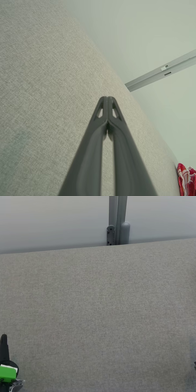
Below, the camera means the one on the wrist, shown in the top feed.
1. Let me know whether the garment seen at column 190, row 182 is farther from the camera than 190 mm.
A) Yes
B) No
A) Yes
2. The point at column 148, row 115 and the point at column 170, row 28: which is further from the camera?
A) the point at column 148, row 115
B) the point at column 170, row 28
A) the point at column 148, row 115
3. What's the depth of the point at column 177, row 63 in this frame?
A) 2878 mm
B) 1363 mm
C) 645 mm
C) 645 mm
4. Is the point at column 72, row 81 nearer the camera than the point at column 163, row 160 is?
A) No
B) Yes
B) Yes
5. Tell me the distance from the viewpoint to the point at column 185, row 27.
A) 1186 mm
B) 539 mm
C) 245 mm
B) 539 mm
